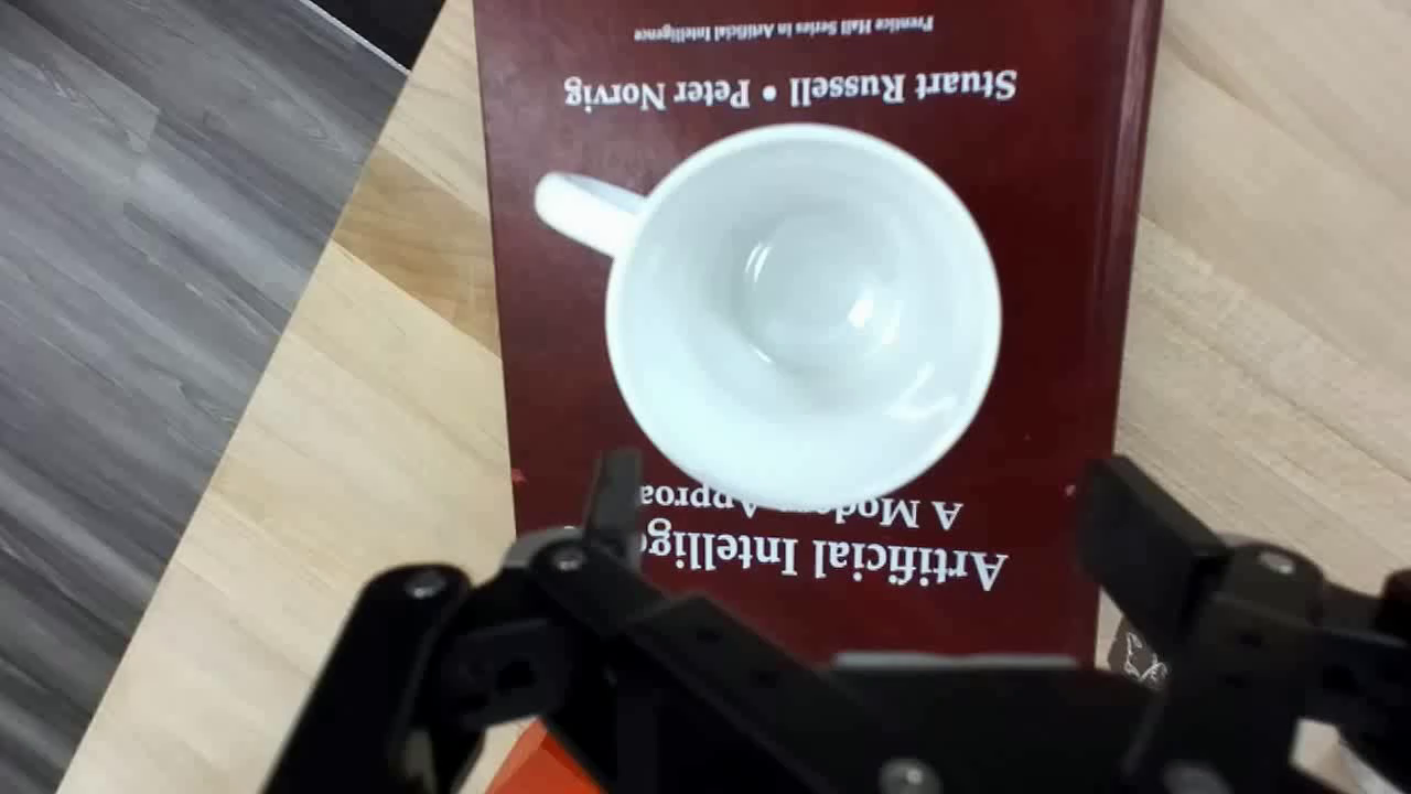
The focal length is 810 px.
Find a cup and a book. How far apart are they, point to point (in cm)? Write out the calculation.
Cup: at (806, 285), depth ~ 24.6 cm
Book: at (997, 84), depth ~ 22.8 cm
Offset in the image plane ~ 7.5 cm
Depth offset = 24.6 - 22.8 = 1.8 cm
Distance = sqrt(offset in the image plane**2 + depth offset**2) = sqrt(7.5**2 + 1.8**2) = 7.7 cm
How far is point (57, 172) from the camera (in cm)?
131.6
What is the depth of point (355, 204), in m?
0.307
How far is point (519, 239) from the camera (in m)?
0.261
